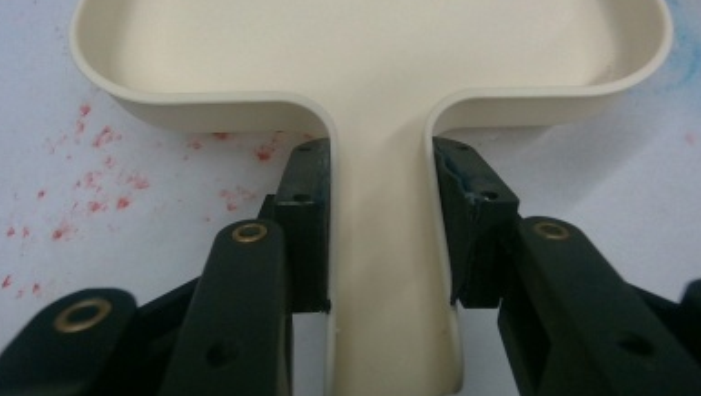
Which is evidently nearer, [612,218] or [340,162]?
[340,162]

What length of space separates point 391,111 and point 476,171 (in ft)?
0.136

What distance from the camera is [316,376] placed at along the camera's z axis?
4.94 inches

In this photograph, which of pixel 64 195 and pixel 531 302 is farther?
pixel 64 195

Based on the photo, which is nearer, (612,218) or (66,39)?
(612,218)

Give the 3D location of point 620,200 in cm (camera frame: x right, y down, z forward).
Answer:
(9.3, 0.1, 13.3)

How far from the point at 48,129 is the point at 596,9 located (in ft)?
0.644

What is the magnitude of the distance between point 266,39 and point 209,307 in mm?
98

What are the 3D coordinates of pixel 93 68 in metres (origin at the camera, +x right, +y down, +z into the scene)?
(-0.066, -0.033, 0.102)

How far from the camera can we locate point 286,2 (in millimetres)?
134

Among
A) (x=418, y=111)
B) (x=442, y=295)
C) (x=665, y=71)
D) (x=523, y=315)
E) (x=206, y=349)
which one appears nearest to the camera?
(x=206, y=349)

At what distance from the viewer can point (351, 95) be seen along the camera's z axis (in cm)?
11.8

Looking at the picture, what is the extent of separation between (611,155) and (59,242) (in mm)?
196

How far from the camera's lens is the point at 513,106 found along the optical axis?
10.2 centimetres

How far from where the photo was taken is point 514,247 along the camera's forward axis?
0.070 metres

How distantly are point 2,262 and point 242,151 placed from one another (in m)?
0.092

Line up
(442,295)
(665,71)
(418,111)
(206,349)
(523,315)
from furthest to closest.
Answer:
1. (665,71)
2. (418,111)
3. (442,295)
4. (523,315)
5. (206,349)

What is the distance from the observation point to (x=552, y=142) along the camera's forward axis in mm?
138

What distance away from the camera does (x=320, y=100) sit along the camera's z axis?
0.117m

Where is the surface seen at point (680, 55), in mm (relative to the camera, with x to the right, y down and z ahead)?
(123, -53, 143)

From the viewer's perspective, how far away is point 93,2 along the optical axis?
112 millimetres

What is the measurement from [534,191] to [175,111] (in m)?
0.115

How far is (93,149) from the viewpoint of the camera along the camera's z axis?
0.145 metres
